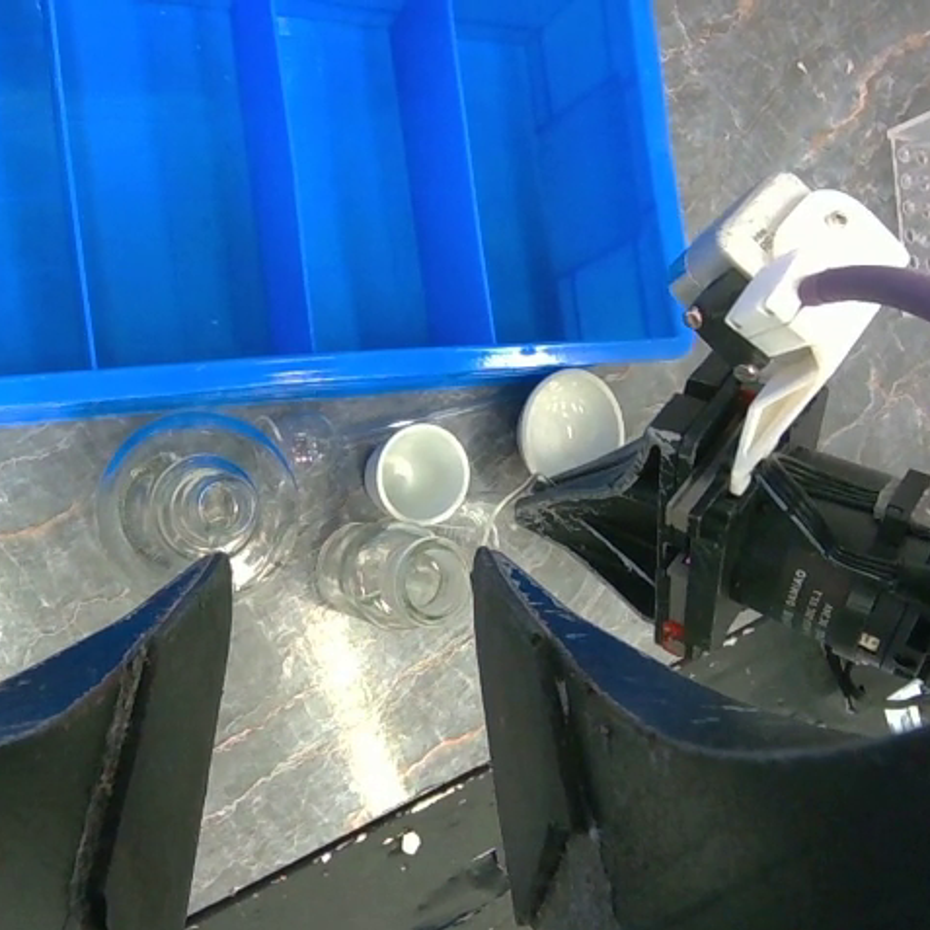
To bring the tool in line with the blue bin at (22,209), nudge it left.
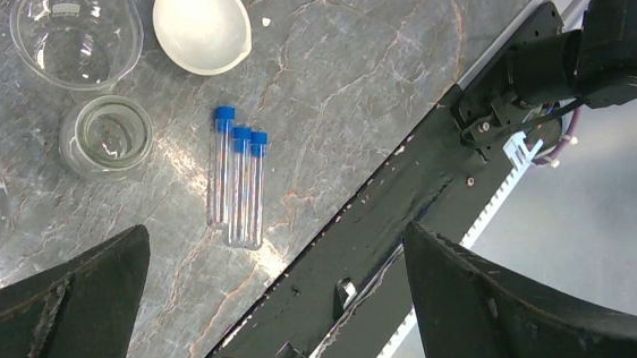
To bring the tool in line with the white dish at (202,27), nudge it left.
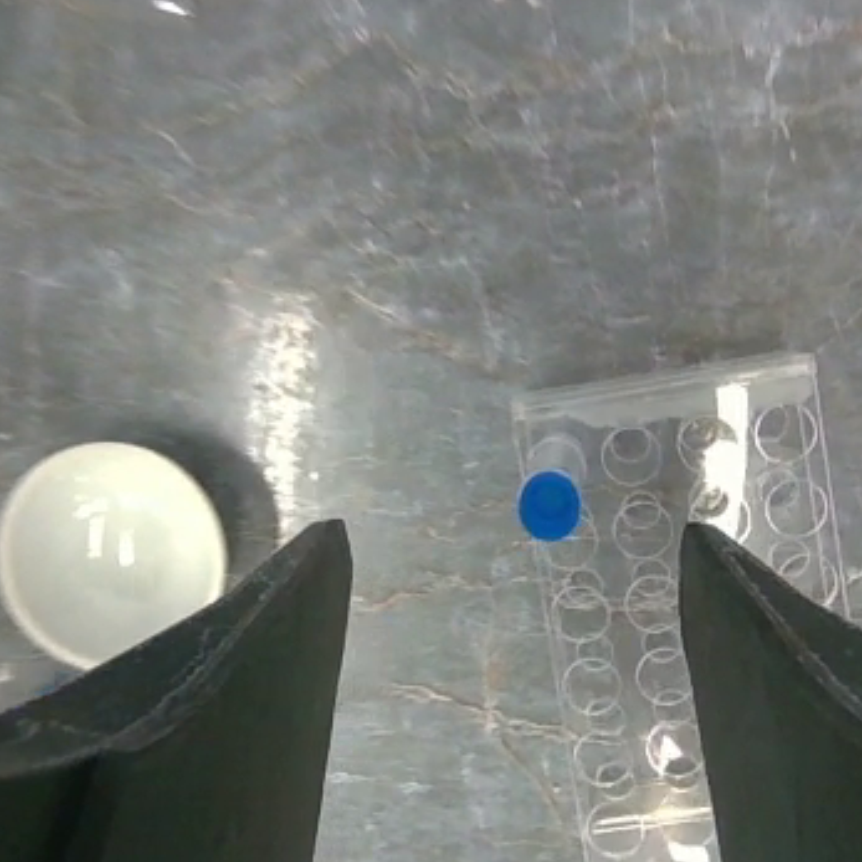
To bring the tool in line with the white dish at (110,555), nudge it left.
